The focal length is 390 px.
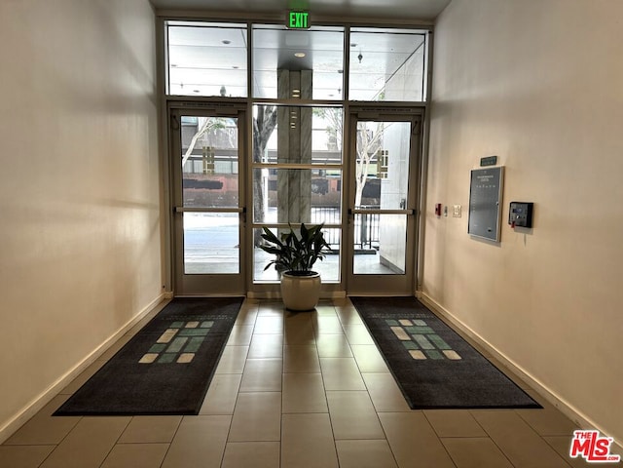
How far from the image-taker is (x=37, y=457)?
6.32 ft

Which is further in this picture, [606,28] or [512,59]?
[512,59]

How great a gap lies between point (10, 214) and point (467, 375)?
306 centimetres

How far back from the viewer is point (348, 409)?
238cm

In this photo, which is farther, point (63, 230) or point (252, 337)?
point (252, 337)

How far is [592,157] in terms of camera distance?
2.18 metres

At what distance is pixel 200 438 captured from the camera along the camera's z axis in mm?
2100

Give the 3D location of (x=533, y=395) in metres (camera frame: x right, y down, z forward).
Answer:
(1.47, 1.06, 2.59)

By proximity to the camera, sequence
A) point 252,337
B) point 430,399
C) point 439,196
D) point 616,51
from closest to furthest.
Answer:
point 616,51, point 430,399, point 252,337, point 439,196

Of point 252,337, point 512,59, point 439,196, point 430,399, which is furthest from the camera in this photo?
point 439,196

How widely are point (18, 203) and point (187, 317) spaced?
7.28 ft

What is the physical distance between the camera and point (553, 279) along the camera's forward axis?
2500 millimetres

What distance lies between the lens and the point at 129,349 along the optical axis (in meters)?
3.25

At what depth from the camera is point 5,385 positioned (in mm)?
2066

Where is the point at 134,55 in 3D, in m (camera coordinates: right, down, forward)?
(-1.73, -1.75, 3.84)

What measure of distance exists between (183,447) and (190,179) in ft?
11.1

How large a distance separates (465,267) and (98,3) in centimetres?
386

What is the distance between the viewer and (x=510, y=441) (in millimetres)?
2109

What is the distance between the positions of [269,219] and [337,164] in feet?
3.56

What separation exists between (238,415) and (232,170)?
3169 millimetres

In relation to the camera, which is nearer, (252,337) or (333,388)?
(333,388)

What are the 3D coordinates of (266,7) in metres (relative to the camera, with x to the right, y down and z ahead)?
(-0.50, -2.51, 4.36)

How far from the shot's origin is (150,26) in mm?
4301
